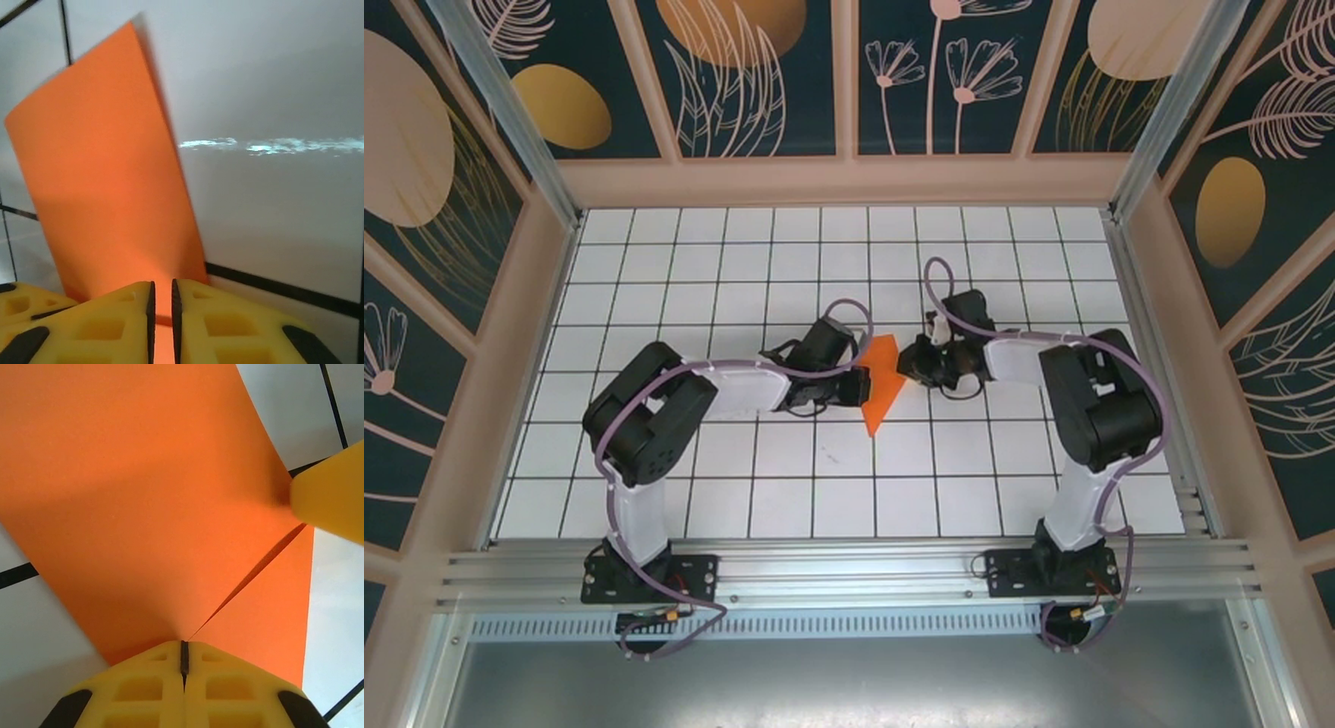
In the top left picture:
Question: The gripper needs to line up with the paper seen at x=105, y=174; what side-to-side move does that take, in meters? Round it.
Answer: Roughly 0.02 meters left.

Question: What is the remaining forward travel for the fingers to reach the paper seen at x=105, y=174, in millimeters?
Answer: Roughly 37 millimeters.

